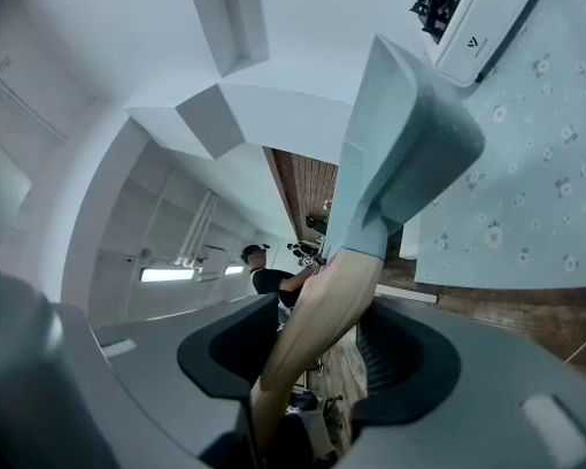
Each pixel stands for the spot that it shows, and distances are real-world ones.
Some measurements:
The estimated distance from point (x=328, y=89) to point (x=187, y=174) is 2.49 meters.
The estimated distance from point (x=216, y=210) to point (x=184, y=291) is 1.84 meters.
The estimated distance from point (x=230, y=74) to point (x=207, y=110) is 0.19 meters.
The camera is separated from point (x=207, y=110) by 0.61 meters.
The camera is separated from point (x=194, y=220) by 2.61 meters.
